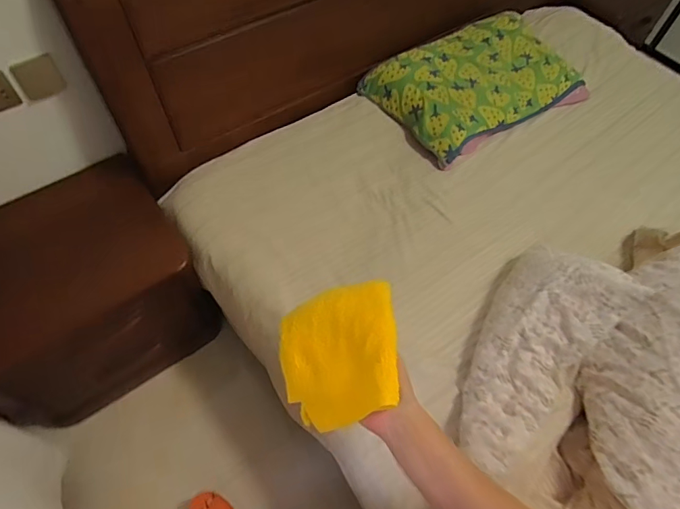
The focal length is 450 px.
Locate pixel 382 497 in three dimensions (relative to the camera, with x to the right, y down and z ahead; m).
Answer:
(0.087, 0.501, 0.921)

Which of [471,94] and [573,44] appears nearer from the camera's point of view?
[471,94]

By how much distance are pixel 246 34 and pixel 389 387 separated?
1.04m

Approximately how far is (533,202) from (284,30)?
95.0 cm

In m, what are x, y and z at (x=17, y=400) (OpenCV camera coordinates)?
(-0.829, 0.375, 1.144)

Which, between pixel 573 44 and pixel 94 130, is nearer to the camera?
pixel 94 130

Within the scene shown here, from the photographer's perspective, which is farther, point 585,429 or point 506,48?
point 506,48

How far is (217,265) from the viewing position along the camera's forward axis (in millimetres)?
1157

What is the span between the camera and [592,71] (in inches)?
65.49

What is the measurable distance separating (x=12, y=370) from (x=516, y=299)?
4.055ft

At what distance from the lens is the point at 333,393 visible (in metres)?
0.52

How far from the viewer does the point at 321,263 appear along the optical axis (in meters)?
1.15

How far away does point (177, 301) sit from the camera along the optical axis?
4.059ft

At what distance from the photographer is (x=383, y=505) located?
0.93 metres

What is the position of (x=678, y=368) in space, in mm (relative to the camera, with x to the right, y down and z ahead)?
(612, 207, 818)

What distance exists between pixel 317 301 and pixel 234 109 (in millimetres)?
882

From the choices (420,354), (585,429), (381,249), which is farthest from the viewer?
(381,249)

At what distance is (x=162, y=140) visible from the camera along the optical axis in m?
1.18

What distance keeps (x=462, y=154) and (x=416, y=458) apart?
42.92 inches

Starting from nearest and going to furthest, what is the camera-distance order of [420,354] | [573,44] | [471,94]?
1. [420,354]
2. [471,94]
3. [573,44]

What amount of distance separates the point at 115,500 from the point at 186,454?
0.20m

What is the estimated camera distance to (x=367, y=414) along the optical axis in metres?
0.49

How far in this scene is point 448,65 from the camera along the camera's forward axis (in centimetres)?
143.2
